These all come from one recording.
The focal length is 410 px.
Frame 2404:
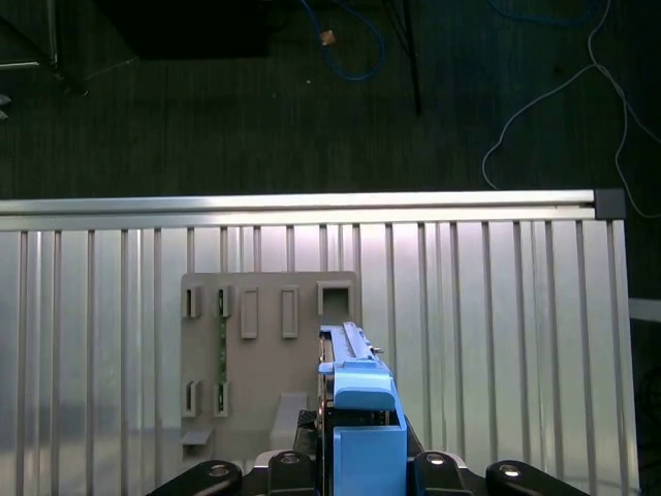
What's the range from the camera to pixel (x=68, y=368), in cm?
~47.5 cm
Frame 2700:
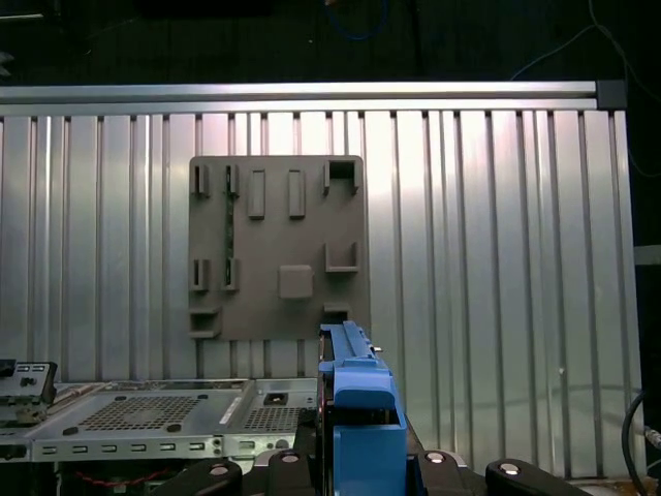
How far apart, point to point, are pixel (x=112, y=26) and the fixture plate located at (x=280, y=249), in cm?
~130.4 cm
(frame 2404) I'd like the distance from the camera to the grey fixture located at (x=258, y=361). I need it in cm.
~47.2 cm
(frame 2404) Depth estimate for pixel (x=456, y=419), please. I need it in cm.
~48.8 cm
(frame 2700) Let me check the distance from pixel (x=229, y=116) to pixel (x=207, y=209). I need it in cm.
~12.0 cm
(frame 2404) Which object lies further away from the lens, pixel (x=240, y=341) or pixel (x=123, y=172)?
Pixel (x=123, y=172)
